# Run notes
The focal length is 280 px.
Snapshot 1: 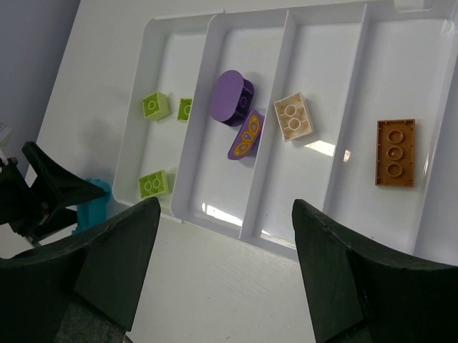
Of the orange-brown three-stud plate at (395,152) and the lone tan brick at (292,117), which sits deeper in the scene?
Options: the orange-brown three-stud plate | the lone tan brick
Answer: the lone tan brick
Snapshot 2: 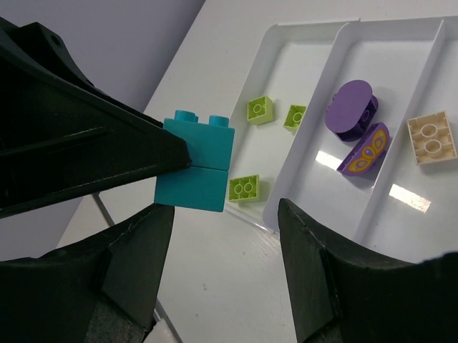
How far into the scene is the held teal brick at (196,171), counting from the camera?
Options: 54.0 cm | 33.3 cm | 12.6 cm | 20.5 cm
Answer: 12.6 cm
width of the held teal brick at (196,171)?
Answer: 1.8 cm
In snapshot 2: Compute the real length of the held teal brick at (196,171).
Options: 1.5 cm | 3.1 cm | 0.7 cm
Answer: 3.1 cm
